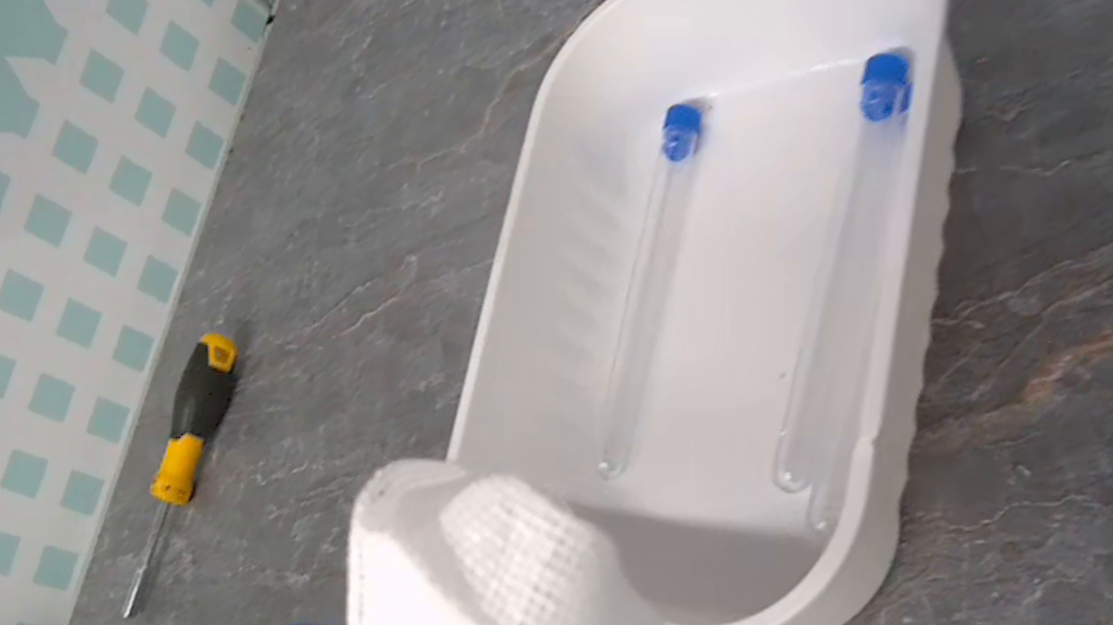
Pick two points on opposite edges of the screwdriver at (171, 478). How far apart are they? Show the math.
Real size ~ 17.8 cm
Edge pixels: (129, 592), (224, 337)
Size in pixels = sqrt((224 - 129)**2 + (592 - 337)**2) = 272 px
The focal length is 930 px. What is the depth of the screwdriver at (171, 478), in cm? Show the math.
Distance = focal length * real size / size in pixels = 930 * 17.8 / 272 = 60.9 cm
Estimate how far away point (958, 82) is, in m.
0.327
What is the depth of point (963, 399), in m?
0.314
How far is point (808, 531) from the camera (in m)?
0.331
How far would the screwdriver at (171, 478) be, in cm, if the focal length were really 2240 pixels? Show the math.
Distance = focal length * real size / size in pixels = 2240 * 17.8 / 272 = 146.6 cm
